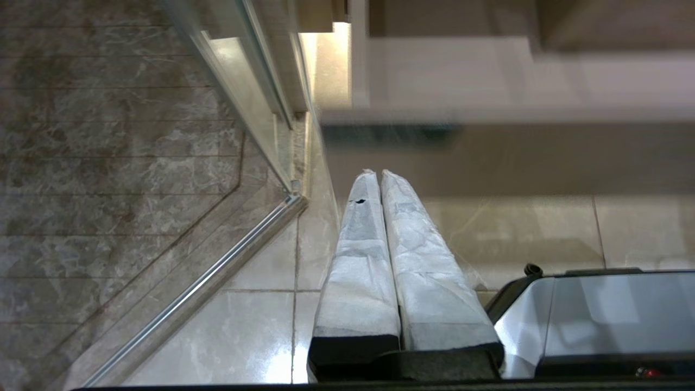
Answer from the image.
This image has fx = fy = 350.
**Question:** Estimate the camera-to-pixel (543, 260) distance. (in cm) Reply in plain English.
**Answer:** Estimated at 61.2 cm.

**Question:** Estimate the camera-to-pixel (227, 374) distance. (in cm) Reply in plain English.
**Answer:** Estimated at 57.3 cm.

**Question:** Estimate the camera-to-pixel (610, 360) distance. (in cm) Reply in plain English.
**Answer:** Estimated at 35.9 cm.

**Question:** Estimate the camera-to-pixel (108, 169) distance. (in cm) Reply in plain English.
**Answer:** Estimated at 65.1 cm.

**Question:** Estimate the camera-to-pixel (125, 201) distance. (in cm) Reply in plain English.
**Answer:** Estimated at 63.5 cm.

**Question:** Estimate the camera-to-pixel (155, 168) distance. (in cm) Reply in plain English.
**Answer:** Estimated at 65.4 cm.

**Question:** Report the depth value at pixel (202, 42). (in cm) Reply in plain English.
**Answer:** Maybe 25.7 cm.

